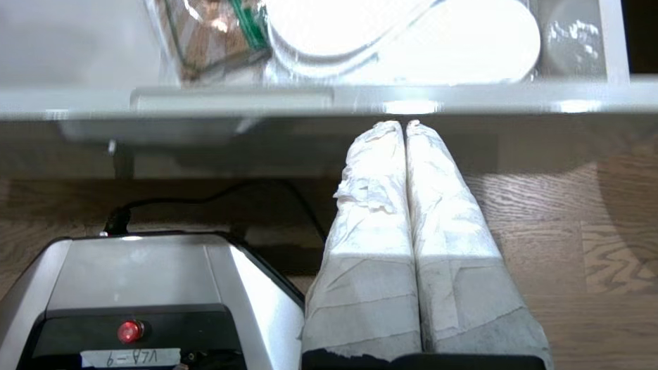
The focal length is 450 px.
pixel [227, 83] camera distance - 487 millimetres
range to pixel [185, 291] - 610 millimetres
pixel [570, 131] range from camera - 282 millimetres
